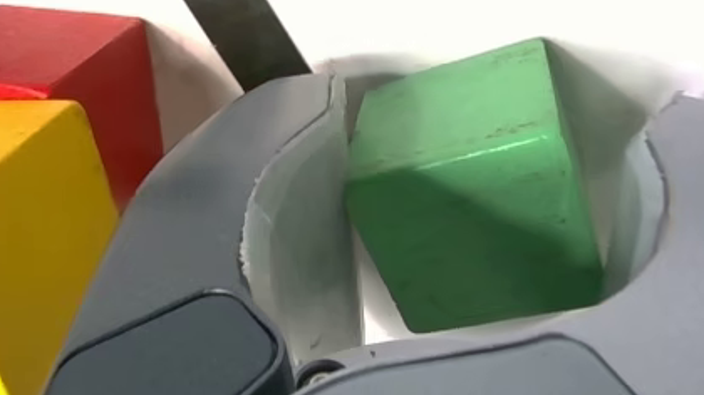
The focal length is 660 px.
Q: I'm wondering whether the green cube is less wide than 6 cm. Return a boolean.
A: True
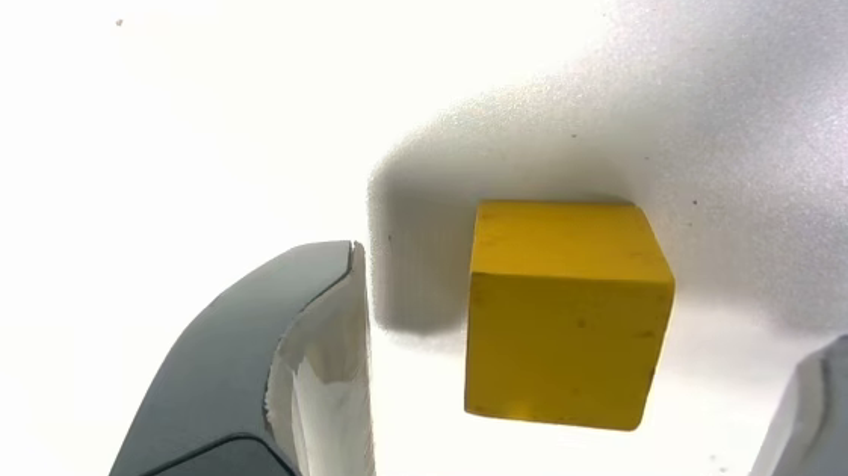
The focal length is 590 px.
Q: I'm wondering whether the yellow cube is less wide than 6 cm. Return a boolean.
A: True
